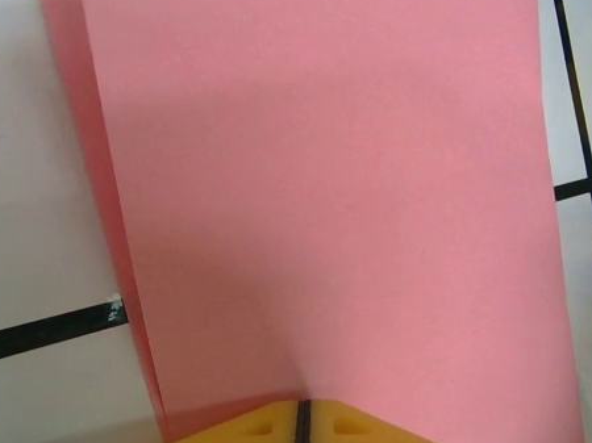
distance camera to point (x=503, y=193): 12 cm
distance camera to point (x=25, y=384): 8 cm
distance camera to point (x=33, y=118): 8 cm
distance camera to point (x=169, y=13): 8 cm
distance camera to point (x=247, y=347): 9 cm
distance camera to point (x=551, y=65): 14 cm
